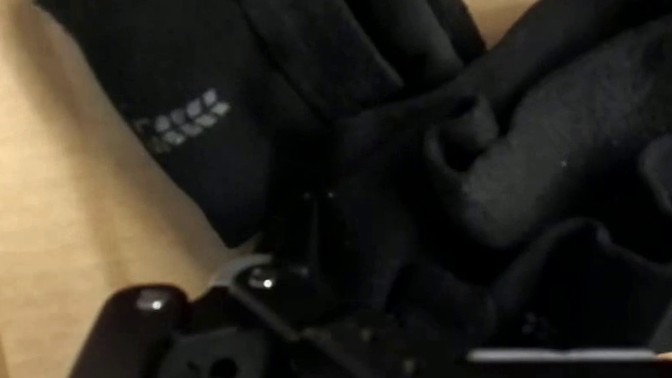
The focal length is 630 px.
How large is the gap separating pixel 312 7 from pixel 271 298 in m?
0.071

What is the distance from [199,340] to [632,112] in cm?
11.1

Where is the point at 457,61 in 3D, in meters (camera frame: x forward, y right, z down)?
(0.157, 0.031, -0.033)

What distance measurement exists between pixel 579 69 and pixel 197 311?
0.332 feet

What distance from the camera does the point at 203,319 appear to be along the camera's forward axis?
115 millimetres

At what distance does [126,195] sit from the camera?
7.02 inches

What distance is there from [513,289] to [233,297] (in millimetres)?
75

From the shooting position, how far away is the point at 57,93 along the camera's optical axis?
17.1cm

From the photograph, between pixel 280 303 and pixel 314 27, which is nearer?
pixel 280 303

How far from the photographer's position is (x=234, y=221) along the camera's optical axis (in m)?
0.167

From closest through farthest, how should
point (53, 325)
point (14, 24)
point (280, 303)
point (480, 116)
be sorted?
point (280, 303) → point (480, 116) → point (14, 24) → point (53, 325)

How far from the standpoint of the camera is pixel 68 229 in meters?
0.180

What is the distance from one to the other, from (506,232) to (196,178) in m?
0.078

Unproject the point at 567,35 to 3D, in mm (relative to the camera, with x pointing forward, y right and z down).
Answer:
(147, 56, -37)

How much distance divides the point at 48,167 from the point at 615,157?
0.489 ft

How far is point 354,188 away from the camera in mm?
146

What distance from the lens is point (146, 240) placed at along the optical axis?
0.596 ft

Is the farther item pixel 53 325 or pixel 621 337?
pixel 53 325

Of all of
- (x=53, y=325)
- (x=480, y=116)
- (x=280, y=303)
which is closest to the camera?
(x=280, y=303)

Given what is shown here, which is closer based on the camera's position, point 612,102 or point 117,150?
point 612,102

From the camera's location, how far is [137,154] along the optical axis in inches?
6.91

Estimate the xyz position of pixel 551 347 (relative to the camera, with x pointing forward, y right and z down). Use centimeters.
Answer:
(15.8, 5.5, 4.0)

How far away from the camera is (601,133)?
147 millimetres
